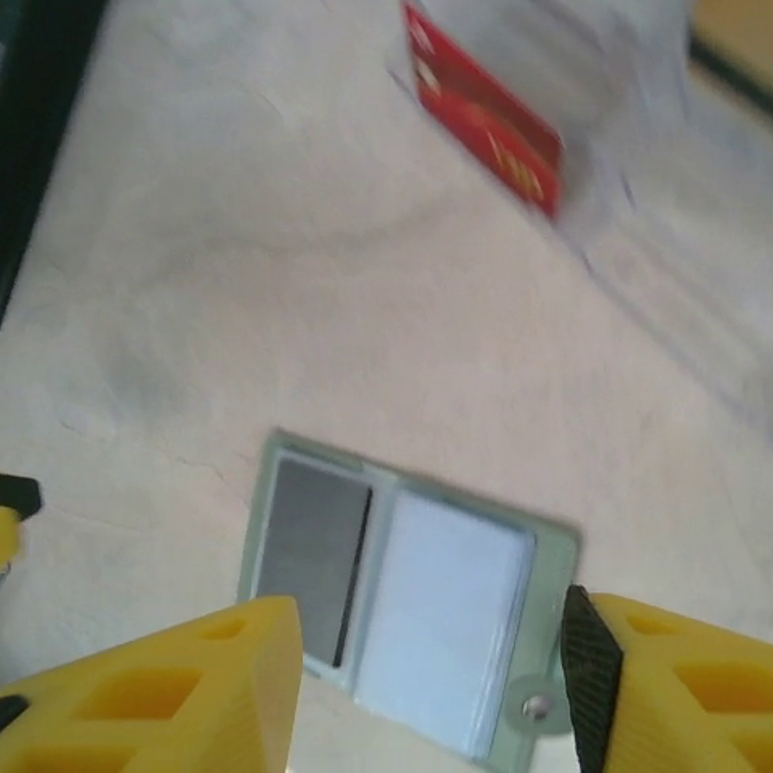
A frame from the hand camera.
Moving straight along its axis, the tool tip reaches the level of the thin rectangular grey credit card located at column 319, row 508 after 16.8 cm.
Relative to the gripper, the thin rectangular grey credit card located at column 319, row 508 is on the left.
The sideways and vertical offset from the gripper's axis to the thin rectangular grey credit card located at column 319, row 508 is 5.0 cm to the left and 10.5 cm down.
